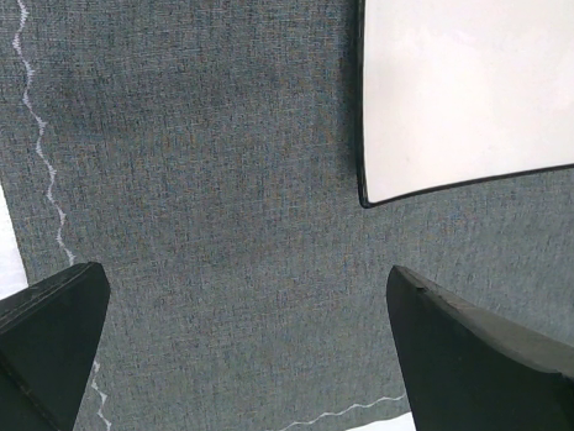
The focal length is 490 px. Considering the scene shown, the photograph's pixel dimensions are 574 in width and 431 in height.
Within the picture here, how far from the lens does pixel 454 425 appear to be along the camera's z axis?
0.100 metres

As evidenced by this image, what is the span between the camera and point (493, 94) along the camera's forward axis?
0.256 metres

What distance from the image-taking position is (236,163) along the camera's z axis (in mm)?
232

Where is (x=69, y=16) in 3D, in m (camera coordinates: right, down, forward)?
(-0.084, -0.077, 0.182)

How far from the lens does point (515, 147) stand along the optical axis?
10.76 inches

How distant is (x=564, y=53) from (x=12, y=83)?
0.269 m

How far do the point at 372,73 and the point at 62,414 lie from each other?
0.613 ft

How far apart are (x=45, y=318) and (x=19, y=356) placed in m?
0.012

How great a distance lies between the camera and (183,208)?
233 mm

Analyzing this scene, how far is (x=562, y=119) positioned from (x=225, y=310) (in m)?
0.217

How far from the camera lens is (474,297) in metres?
0.333

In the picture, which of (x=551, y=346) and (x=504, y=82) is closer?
(x=551, y=346)

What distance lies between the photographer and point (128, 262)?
0.770 feet

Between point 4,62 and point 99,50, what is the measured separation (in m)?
0.036

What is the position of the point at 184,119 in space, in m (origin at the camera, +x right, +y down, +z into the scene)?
(-0.046, -0.043, 0.214)

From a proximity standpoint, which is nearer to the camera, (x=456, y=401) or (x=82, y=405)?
(x=456, y=401)

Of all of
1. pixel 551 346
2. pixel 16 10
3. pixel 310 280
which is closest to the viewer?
pixel 551 346

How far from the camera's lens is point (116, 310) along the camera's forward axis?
24.4 cm

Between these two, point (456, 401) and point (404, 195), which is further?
point (404, 195)

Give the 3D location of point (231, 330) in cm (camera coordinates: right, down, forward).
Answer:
(-3.2, 6.6, 27.4)

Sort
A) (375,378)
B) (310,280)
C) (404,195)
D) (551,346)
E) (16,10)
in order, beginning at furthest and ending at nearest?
(375,378) → (310,280) → (404,195) → (16,10) → (551,346)

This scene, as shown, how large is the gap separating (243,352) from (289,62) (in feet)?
0.545

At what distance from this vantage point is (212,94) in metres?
0.214
